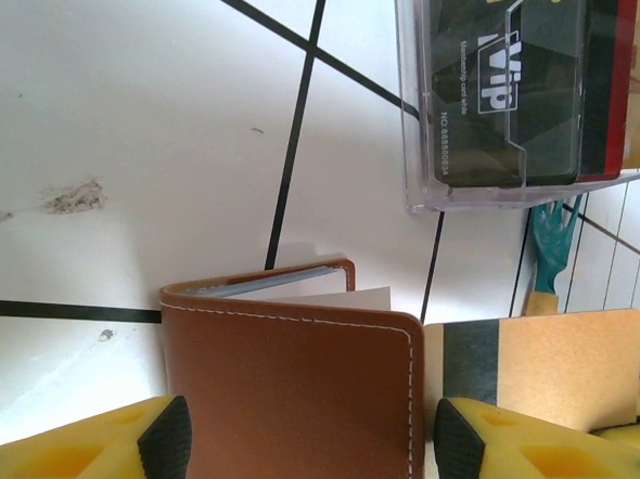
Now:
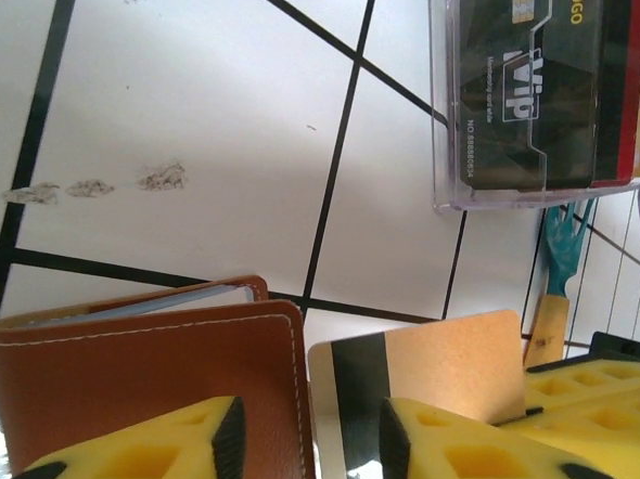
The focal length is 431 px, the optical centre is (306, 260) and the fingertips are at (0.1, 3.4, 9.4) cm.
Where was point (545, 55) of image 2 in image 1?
[523, 39]
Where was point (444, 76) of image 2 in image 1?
[413, 65]
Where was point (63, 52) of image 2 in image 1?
out of view
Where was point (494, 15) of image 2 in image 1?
out of view
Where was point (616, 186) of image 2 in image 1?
[605, 180]
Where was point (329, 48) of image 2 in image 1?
[277, 39]
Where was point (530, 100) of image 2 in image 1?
[508, 89]
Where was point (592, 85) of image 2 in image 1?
[576, 70]
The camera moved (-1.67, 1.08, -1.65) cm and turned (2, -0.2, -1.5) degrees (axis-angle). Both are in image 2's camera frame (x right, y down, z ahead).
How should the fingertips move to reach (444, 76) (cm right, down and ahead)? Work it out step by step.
In image 1: (413, 65)
Lens distortion: small
With the camera's turn undone = (413, 65) rotated by (-2, 0.2, 1.5) degrees = (418, 86)
Disparity in x = 418 − 444 = -26 px
Pixels from centre = 418 − 306 = 112 px
Depth = (focal length × move right − pixels from centre × move ahead) ÷ disparity = (431 × (-1.67) − 112 × (-1.65)) ÷ (-26) = (-719.77 − (-184.8)) ÷ (-26) = -534.97 ÷ (-26) = 20.6 cm
Right of the camera = (x − centre x) × depth ÷ focal length = (444 − 306) × 20.6 ÷ 431 = 6.6 cm
Down from the camera = (y − centre y) × depth ÷ focal length = (76 − 260) × 20.6 ÷ 431 = -8.8 cm
Offset = (right, down, depth) − fingertips = (6.6, -8.8, 20.6) − (0.1, 3.4, 9.4) = (6.5, -12.2, 11.2) cm
Would closing now pinch that exact spot? no
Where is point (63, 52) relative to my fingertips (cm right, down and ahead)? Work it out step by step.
In image 1: out of view, so can't triangulate
Depth by eye ≈ 10.8 cm
Right of the camera = (x − centre x) × depth ÷ focal length = (63 − 306) × 10.8 ÷ 431 = -6.1 cm
Down from the camera = (y − centre y) × depth ÷ focal length = (52 − 260) × 10.8 ÷ 431 = -5.2 cm
Offset = (right, down, depth) − fingertips = (-6.1, -5.2, 10.8) − (0.1, 3.4, 9.4) = (-6.2, -8.6, 1.4) cm
Would closing now pinch that exact spot? no
